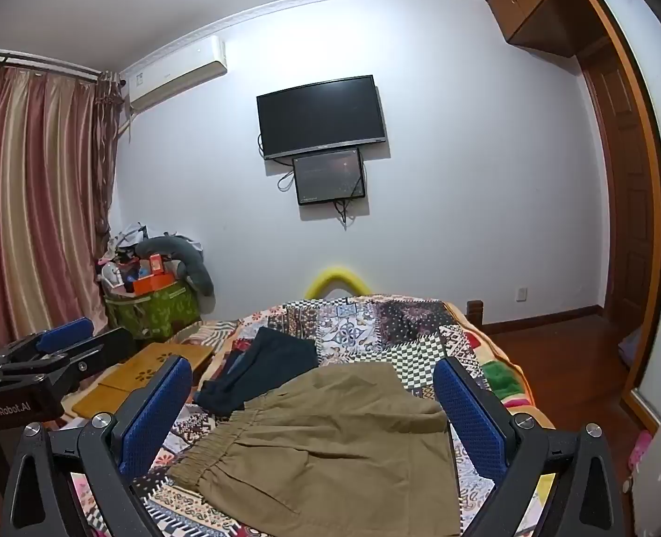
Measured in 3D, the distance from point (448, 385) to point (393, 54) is 196 cm.
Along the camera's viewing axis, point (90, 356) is 10 cm out.
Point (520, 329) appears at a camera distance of 170 cm.
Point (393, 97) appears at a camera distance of 150 cm.
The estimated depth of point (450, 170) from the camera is 156 cm.
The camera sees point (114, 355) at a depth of 12 cm.
